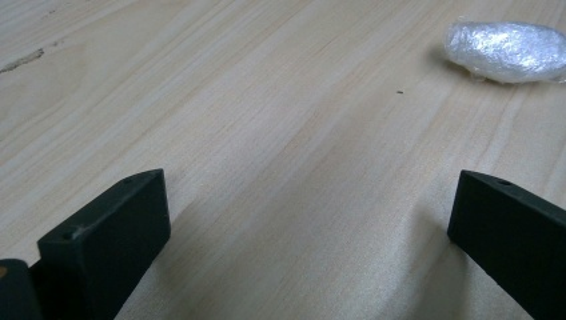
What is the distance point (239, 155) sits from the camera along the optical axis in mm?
111

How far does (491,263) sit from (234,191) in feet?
0.26

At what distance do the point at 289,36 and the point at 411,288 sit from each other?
4.65 inches

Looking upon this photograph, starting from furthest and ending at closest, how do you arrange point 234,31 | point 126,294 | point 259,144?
1. point 234,31
2. point 259,144
3. point 126,294

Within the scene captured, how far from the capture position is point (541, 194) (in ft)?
0.34

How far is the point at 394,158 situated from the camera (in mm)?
110

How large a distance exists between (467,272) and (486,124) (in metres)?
0.06

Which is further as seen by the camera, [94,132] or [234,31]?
[234,31]

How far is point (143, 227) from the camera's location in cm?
7.1

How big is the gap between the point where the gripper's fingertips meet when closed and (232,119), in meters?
0.04

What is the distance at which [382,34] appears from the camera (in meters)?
0.14

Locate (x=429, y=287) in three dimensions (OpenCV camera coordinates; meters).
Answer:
(0.045, 0.040, 0.090)

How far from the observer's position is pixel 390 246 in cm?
9.5

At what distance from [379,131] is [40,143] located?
134mm

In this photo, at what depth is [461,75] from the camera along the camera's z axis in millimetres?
129

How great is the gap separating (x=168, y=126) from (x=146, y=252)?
5.9 cm

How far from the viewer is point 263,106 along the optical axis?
12.1 centimetres

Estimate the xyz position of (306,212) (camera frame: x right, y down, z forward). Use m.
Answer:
(0.008, 0.018, 0.101)

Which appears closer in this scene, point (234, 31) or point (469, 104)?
point (469, 104)

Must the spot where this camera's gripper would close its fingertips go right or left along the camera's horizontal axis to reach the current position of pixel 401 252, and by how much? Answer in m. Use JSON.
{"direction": "right", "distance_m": 0.029}

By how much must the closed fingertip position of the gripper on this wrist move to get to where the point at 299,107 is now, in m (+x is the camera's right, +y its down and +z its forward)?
(-0.003, -0.030, 0.008)

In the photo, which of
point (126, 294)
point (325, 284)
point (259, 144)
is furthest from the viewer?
point (259, 144)

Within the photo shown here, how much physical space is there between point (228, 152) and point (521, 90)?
0.419ft

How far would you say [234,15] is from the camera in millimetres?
147

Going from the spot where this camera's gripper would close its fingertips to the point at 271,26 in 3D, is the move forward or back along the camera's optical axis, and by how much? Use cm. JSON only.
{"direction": "forward", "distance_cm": 3.0}

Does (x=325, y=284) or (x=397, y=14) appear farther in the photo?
(x=397, y=14)

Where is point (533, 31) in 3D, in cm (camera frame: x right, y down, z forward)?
(10.1, -5.2, 11.7)
